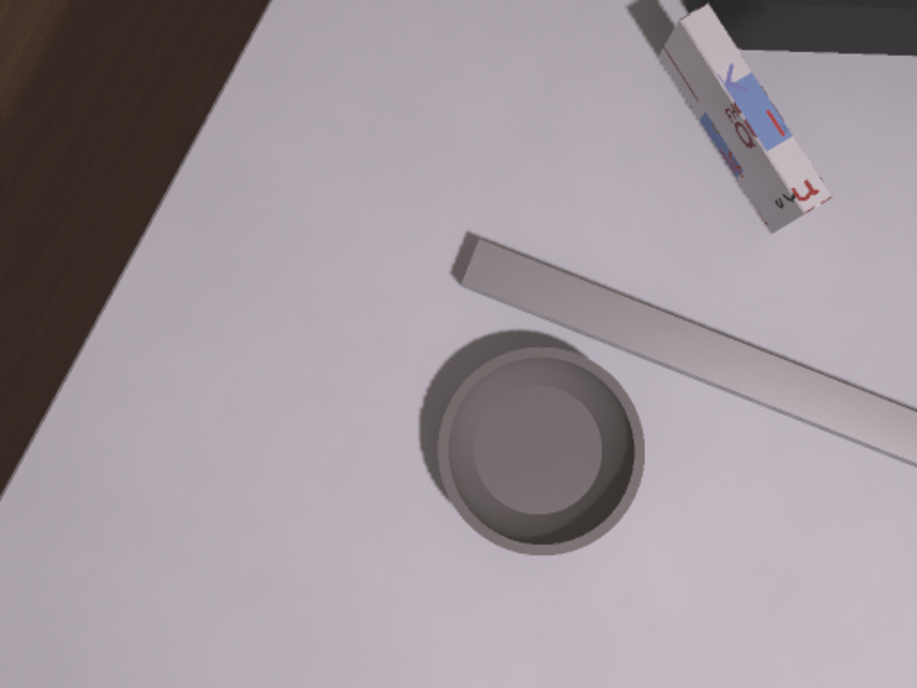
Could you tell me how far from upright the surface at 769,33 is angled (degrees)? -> around 0 degrees
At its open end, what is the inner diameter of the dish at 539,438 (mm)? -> around 82mm
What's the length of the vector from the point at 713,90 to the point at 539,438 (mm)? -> around 174mm
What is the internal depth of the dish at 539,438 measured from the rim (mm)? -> around 17mm
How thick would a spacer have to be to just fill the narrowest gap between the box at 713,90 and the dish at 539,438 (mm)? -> around 105mm
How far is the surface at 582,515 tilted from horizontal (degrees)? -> around 50 degrees
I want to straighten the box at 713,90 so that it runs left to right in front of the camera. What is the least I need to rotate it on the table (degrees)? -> around 59 degrees
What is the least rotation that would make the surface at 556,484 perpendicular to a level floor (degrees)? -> around 90 degrees
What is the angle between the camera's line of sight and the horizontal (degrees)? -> around 85 degrees
